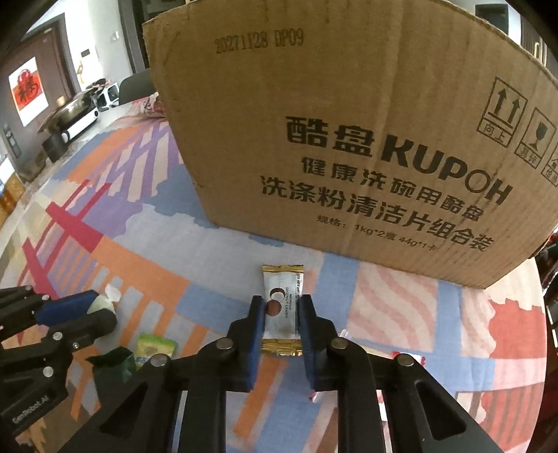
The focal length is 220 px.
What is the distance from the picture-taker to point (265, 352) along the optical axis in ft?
0.35

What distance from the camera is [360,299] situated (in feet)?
0.41

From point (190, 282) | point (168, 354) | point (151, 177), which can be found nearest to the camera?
point (168, 354)

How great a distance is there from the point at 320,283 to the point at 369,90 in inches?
4.37

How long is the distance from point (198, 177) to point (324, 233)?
83mm

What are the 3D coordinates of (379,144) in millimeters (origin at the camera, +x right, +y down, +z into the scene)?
(37, -31, 72)

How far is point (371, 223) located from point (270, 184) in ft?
0.18

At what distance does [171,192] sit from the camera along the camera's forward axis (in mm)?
202

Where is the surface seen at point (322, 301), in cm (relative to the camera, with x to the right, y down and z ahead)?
(2.6, 4.5, 12.6)

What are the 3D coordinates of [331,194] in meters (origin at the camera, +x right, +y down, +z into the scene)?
(0.025, -0.015, 0.102)

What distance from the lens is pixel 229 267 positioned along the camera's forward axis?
145mm

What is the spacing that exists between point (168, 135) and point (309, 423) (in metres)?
0.38

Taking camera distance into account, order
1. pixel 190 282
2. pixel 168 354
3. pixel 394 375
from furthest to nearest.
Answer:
pixel 190 282, pixel 168 354, pixel 394 375

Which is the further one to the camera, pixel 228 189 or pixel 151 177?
pixel 151 177

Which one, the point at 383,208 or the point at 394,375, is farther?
the point at 383,208

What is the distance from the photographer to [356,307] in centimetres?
12.2

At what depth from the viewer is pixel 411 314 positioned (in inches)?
4.48

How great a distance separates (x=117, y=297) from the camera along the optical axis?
0.12m

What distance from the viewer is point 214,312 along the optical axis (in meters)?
0.12

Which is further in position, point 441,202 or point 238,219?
point 238,219

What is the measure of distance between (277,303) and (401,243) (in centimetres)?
7.8

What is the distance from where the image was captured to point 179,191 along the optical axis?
7.95 inches

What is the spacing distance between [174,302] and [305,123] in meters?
0.13
